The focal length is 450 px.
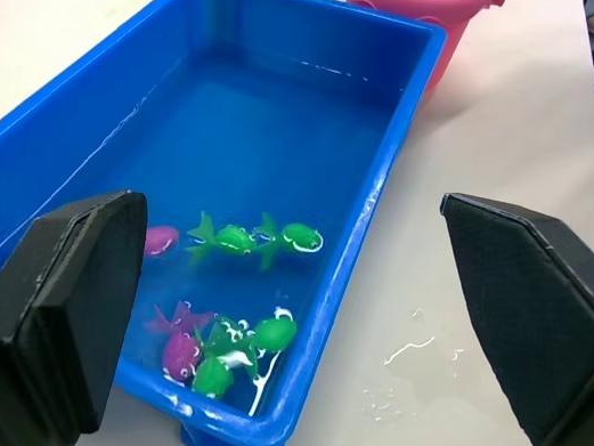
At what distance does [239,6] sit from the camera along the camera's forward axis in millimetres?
346

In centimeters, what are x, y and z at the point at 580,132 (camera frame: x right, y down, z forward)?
(24.4, -7.8, 39.6)

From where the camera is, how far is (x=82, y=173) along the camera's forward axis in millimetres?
274

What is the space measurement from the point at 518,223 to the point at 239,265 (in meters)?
0.19

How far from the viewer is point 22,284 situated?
0.06 meters

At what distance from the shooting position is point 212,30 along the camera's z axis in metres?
0.36

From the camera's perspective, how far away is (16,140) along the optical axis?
0.22m

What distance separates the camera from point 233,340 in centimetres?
21.3

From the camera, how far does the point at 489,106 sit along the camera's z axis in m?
0.40

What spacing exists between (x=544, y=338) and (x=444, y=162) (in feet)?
0.99

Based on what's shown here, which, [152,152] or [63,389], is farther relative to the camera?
[152,152]

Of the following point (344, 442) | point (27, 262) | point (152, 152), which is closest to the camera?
point (27, 262)

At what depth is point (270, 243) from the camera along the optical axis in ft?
0.84

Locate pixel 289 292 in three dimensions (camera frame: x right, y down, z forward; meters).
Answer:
(-0.005, 0.038, 0.242)

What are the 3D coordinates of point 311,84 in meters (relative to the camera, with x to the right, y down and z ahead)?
(0.012, -0.112, 0.364)

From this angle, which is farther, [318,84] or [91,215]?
[318,84]

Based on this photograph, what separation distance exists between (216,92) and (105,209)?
0.30 metres

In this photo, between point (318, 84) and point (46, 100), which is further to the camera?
point (318, 84)

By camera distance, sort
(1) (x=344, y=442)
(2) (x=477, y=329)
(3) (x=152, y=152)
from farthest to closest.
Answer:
(3) (x=152, y=152), (1) (x=344, y=442), (2) (x=477, y=329)

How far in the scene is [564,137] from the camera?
1.282ft

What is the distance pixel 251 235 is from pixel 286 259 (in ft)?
0.08

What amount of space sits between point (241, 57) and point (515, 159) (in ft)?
0.78

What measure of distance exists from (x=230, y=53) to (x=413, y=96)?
17.7 centimetres
